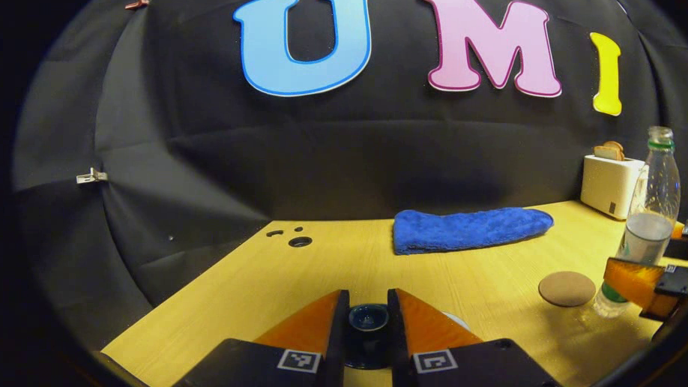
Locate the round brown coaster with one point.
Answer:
(566, 289)

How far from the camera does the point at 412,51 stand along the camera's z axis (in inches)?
15.55

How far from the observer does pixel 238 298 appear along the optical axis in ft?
1.058

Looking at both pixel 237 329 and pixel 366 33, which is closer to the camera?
pixel 237 329

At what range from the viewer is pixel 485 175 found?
0.492m

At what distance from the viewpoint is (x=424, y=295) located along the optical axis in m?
0.302

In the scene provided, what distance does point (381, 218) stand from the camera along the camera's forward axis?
24.17 inches

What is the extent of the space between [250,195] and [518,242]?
65.8 cm

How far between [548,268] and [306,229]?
56.2 centimetres

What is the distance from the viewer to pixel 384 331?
0.108 meters

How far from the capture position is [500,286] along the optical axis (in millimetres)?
273

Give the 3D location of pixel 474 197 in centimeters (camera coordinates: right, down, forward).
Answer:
(31.9, 1.5, 52.6)

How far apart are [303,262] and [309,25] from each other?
56.3cm

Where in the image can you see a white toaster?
(610, 184)

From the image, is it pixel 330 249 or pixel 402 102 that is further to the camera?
pixel 330 249

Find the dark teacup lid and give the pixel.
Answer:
[369, 322]

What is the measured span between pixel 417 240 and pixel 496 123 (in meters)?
0.335

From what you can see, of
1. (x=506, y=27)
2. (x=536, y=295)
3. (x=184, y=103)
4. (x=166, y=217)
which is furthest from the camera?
(x=166, y=217)

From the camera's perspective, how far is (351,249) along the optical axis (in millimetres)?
496

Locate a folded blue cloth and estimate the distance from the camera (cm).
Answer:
(471,229), 46.0 cm

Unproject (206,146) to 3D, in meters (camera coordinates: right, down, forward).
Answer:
(-0.362, -0.132, 0.543)

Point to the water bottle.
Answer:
(647,222)
